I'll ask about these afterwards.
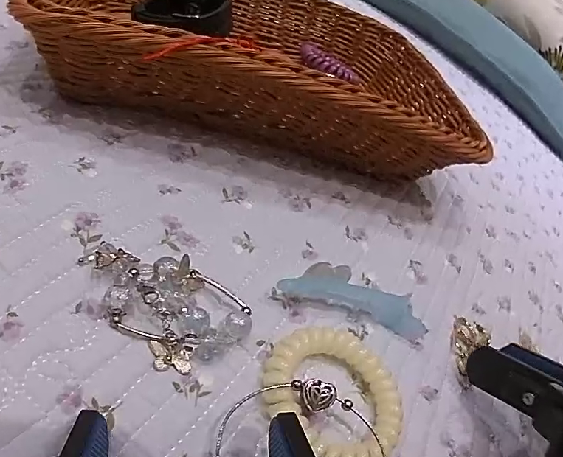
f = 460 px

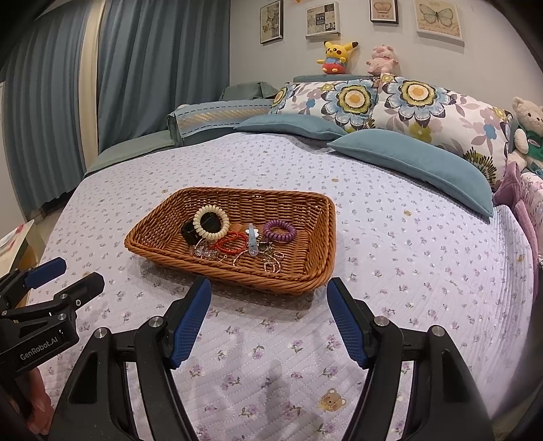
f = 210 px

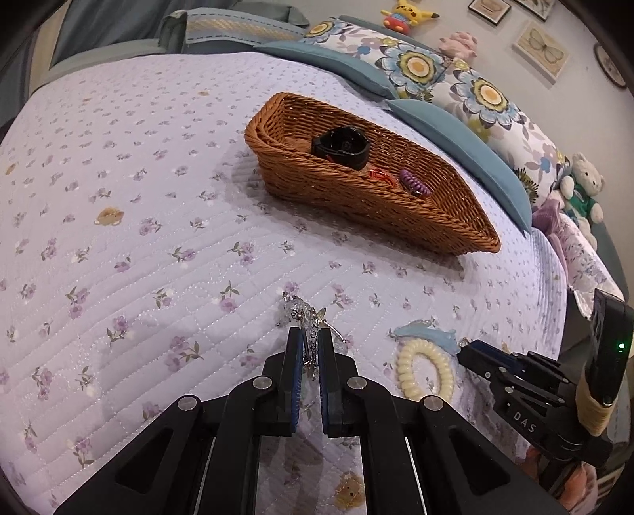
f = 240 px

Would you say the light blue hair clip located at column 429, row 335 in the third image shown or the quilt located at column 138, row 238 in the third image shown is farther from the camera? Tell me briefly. The light blue hair clip, I'd say.
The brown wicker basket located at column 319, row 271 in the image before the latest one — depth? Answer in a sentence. The camera is 19.2 cm from the brown wicker basket located at column 319, row 271 in the image before the latest one.
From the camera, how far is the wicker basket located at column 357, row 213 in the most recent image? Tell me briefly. 22.0 cm from the camera.
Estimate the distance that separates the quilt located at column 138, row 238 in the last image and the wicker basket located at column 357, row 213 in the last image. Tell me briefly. Roughly 18.1 cm.
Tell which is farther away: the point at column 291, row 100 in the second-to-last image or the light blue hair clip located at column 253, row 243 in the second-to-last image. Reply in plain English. Looks like the point at column 291, row 100 in the second-to-last image.
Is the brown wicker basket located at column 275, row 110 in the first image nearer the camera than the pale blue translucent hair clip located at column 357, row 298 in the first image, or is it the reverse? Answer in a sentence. The pale blue translucent hair clip is in front.
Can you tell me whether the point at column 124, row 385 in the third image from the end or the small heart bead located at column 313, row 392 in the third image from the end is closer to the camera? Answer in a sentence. The closer one is the point at column 124, row 385 in the third image from the end.
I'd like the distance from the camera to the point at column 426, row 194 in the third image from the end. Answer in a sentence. The depth is 31.3 cm.
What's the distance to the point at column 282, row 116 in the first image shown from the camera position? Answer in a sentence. Its depth is about 24.3 cm.
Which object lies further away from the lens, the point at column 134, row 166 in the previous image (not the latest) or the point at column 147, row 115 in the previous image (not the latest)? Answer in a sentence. I think the point at column 147, row 115 in the previous image (not the latest).
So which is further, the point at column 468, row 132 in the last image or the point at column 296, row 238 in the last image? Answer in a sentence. The point at column 468, row 132 in the last image is further away.
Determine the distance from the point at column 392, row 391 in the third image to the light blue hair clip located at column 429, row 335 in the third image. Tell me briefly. 6.6 cm or so.
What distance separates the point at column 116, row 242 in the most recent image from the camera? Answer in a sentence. It's 11.7 cm away.
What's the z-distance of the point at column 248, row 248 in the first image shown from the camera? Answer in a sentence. The camera is 19.2 cm from the point at column 248, row 248 in the first image shown.
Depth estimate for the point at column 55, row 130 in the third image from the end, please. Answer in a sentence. I'd say 19.0 cm.
